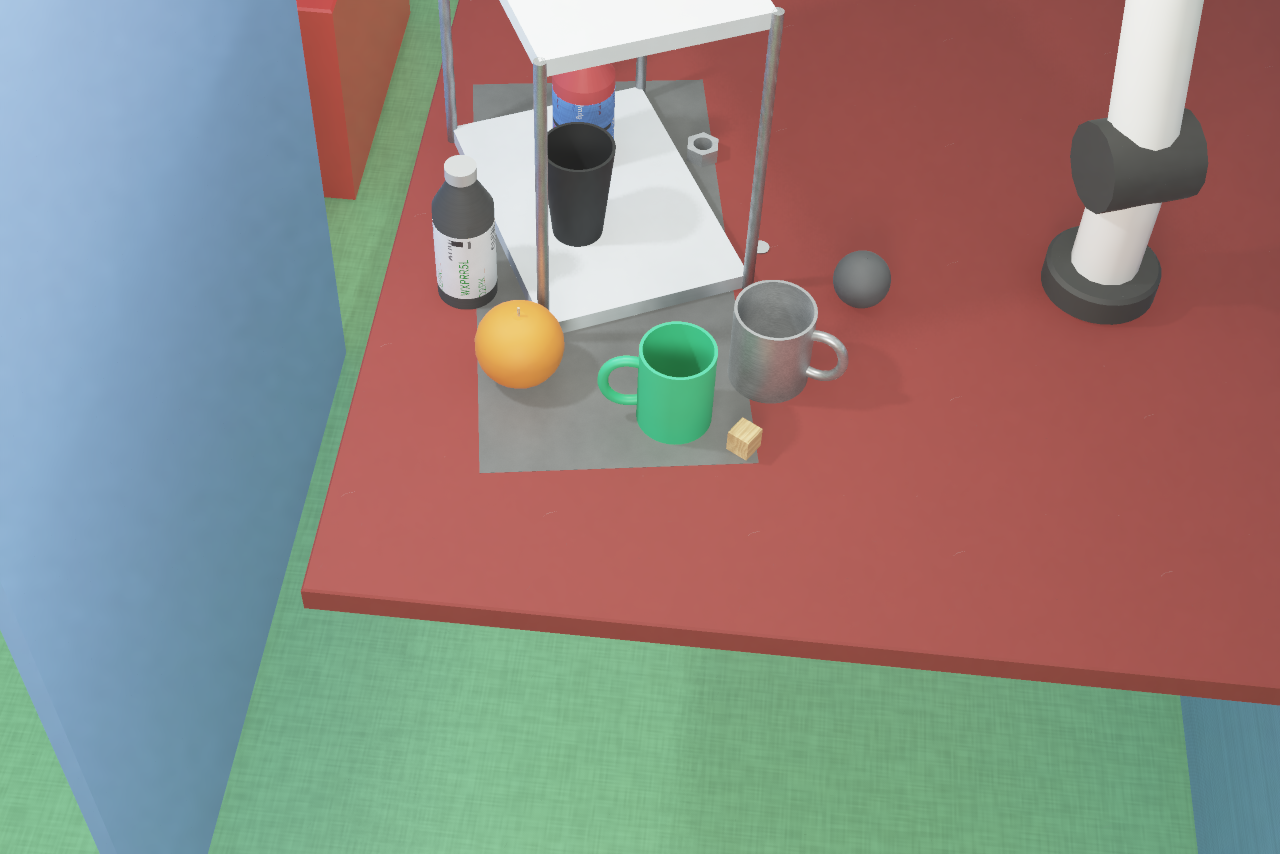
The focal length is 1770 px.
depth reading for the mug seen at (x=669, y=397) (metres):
1.58
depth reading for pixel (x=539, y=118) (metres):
1.49
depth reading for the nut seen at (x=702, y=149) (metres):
1.89
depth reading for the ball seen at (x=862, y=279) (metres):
1.71
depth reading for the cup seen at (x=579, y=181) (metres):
1.69
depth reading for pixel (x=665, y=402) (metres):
1.59
